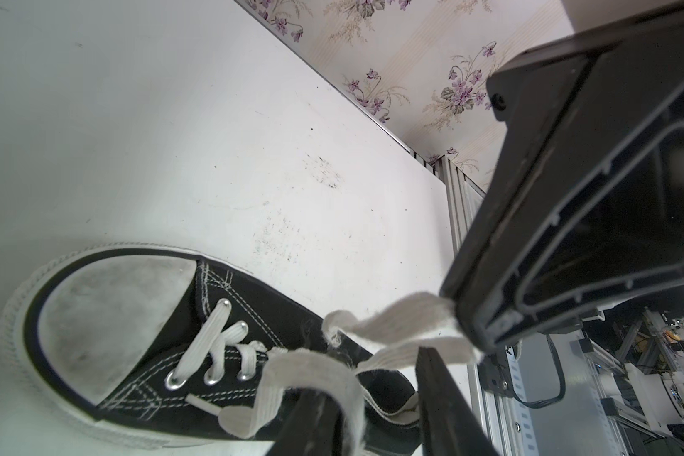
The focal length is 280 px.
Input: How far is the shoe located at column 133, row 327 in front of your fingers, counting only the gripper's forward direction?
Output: 29 mm
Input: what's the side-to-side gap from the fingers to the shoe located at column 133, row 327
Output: left: 116 mm
